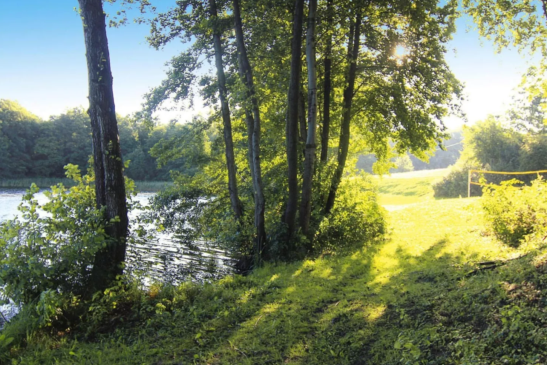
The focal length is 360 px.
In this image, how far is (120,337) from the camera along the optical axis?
463 centimetres

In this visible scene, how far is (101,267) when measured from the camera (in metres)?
5.79

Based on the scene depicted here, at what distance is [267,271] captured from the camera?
8201mm

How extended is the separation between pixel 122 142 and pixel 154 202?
36847 mm

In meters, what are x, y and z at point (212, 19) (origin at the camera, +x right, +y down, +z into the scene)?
(-1.58, -4.20, 9.45)

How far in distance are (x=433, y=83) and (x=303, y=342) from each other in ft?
31.7

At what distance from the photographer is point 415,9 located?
9462 mm

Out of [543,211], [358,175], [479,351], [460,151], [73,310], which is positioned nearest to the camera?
[479,351]

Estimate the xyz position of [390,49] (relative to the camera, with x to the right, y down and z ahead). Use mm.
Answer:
(3613, -4082, 11092)

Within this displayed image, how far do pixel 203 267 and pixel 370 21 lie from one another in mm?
8834

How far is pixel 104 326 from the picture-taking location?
16.6 ft

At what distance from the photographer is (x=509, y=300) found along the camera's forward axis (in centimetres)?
373

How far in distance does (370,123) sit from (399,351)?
10.3 meters

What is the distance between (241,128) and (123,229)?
7.80 metres

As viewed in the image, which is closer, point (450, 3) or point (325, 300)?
point (325, 300)

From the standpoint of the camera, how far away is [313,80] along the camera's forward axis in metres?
8.62

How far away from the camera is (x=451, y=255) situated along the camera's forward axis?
7669 millimetres

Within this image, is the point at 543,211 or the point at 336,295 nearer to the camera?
the point at 336,295

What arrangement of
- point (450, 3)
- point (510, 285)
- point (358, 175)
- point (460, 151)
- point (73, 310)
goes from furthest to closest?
point (460, 151) > point (358, 175) > point (450, 3) > point (73, 310) > point (510, 285)

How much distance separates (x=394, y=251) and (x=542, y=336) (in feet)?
20.6

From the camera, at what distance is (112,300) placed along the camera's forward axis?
544cm

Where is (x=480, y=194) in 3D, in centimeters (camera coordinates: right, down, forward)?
(1701, 102, 2923)

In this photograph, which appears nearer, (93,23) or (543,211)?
(93,23)
